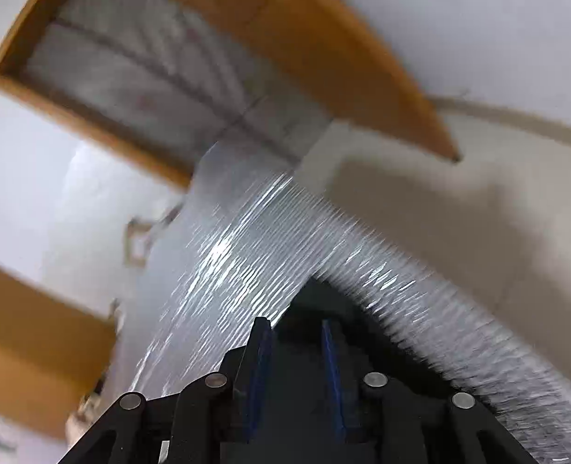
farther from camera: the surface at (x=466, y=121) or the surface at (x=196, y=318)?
The surface at (x=466, y=121) is deeper.

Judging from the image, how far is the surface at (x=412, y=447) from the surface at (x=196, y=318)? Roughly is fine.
Estimated: 249 mm.

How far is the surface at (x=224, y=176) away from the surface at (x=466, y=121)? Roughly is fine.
Approximately 1027 mm.

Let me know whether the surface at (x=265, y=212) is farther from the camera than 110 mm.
yes

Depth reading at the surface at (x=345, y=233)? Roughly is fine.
Around 162 mm.

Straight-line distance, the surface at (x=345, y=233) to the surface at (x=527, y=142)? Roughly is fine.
Around 984 mm, point to point.

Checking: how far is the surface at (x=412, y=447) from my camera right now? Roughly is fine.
The surface at (x=412, y=447) sits about 44 mm away.

